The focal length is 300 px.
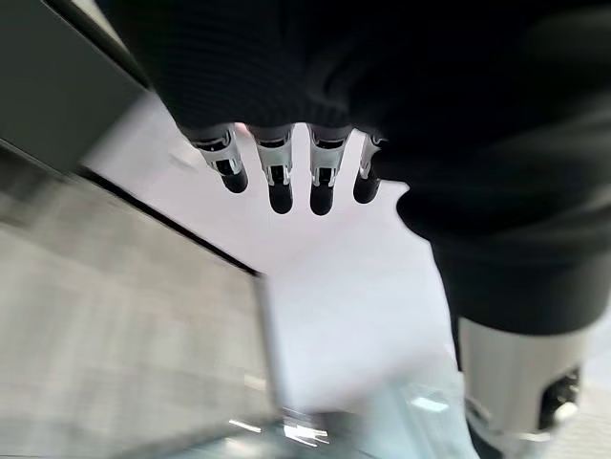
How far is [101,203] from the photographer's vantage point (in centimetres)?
111.0

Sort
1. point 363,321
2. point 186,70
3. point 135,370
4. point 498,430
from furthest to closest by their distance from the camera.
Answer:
1. point 363,321
2. point 135,370
3. point 498,430
4. point 186,70

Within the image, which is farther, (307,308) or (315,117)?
(307,308)

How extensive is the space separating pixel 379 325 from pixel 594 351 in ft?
1.887

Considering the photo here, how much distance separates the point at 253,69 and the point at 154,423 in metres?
0.983

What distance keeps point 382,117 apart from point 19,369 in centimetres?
89.0

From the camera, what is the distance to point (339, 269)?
1271 millimetres

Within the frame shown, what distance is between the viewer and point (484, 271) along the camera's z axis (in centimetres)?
6.8

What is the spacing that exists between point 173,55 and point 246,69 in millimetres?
16

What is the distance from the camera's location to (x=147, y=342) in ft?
3.043

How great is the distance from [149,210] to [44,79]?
2.533 ft

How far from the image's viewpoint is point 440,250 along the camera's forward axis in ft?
0.247

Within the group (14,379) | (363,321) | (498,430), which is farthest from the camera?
(363,321)

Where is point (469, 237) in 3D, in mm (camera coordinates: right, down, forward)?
(35, -2, 66)

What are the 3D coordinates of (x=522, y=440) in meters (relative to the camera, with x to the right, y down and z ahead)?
(0.075, 0.069, 0.105)

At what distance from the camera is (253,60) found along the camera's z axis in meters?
0.063

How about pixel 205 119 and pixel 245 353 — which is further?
pixel 245 353

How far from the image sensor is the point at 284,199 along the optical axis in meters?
0.194

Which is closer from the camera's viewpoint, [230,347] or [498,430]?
[498,430]

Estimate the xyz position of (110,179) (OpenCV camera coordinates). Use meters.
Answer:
(-0.782, -0.260, 1.162)

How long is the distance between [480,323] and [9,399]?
860 mm

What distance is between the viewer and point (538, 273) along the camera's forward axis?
0.204ft

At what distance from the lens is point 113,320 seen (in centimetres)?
87.5
